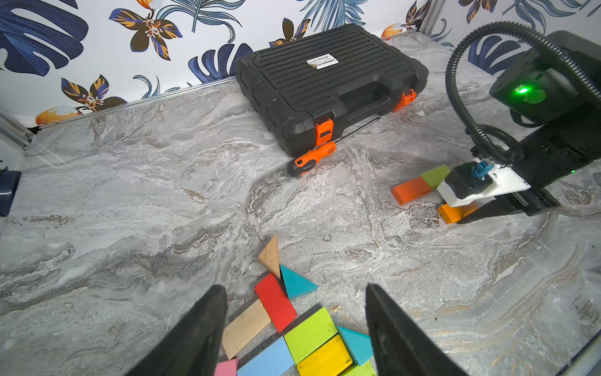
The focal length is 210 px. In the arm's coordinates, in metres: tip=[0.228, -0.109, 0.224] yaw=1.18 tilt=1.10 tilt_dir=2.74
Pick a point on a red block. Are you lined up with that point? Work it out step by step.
Red block: pixel (276, 303)
Going straight down, the gripper lands at: (294, 326)
Error right in the image ~ -0.023 m
Error up in the image ~ 0.023 m
Image right, in the arm's axes = (cos(yaw), sin(yaw)) = (cos(1.18), sin(1.18)) = (0.381, 0.925)
Image up, in the arm's axes = (-sin(yaw), cos(yaw)) = (-0.925, 0.381)
Move = error right * image right + error up * image up = -0.023 * (0.381, 0.925) + 0.023 * (-0.925, 0.381) = (-0.030, -0.013) m
Target = tip + move = (0.228, -0.109) + (-0.030, -0.013) = (0.198, -0.122) m
Distance to move = sqrt((-0.030)**2 + (-0.013)**2) = 0.033 m
Lined up (within 0.02 m)? 0.033 >= 0.02, so no
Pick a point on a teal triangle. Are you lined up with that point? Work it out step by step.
Teal triangle: pixel (299, 286)
Going straight down, the gripper lands at: (294, 326)
Error right in the image ~ 0.007 m
Error up in the image ~ 0.042 m
Image right, in the arm's axes = (cos(yaw), sin(yaw)) = (cos(1.18), sin(1.18)) = (0.381, 0.925)
Image up, in the arm's axes = (-sin(yaw), cos(yaw)) = (-0.925, 0.381)
Move = error right * image right + error up * image up = 0.007 * (0.381, 0.925) + 0.042 * (-0.925, 0.381) = (-0.036, 0.022) m
Target = tip + move = (0.228, -0.109) + (-0.036, 0.022) = (0.192, -0.087) m
Distance to move = sqrt((-0.036)**2 + 0.022**2) = 0.042 m
Lined up (within 0.02 m)? 0.042 >= 0.02, so no
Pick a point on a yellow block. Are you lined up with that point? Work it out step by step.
Yellow block: pixel (328, 361)
Going straight down, the gripper lands at: (294, 326)
Error right in the image ~ 0.040 m
Error up in the image ~ -0.032 m
Image right, in the arm's axes = (cos(yaw), sin(yaw)) = (cos(1.18), sin(1.18)) = (0.381, 0.925)
Image up, in the arm's axes = (-sin(yaw), cos(yaw)) = (-0.925, 0.381)
Move = error right * image right + error up * image up = 0.040 * (0.381, 0.925) + (-0.032) * (-0.925, 0.381) = (0.045, 0.025) m
Target = tip + move = (0.228, -0.109) + (0.045, 0.025) = (0.273, -0.084) m
Distance to move = sqrt(0.045**2 + 0.025**2) = 0.051 m
Lined up (within 0.02 m)? 0.051 >= 0.02, so no
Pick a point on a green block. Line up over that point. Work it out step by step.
Green block: pixel (315, 329)
Going straight down, the gripper lands at: (294, 326)
Error right in the image ~ 0.028 m
Error up in the image ~ -0.004 m
Image right, in the arm's axes = (cos(yaw), sin(yaw)) = (cos(1.18), sin(1.18)) = (0.381, 0.925)
Image up, in the arm's axes = (-sin(yaw), cos(yaw)) = (-0.925, 0.381)
Move = error right * image right + error up * image up = 0.028 * (0.381, 0.925) + (-0.004) * (-0.925, 0.381) = (0.014, 0.024) m
Target = tip + move = (0.228, -0.109) + (0.014, 0.024) = (0.242, -0.085) m
Distance to move = sqrt(0.014**2 + 0.024**2) = 0.028 m
Lined up before moving (within 0.02 m)? 0.028 >= 0.02, so no
